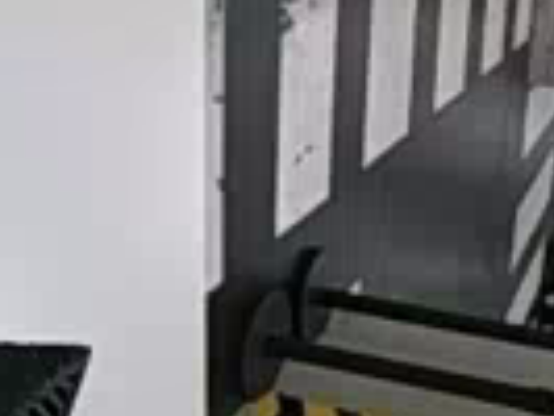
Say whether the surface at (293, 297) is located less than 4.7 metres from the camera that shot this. yes
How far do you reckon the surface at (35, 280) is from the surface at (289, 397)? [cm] That's roughly 230.6 centimetres.
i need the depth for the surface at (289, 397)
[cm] It's roughly 277.6 centimetres from the lens.
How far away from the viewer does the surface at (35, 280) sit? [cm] It's 53.7 centimetres away.
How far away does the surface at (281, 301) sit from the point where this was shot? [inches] It's about 107.9 inches away.
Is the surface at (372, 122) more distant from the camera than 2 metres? yes
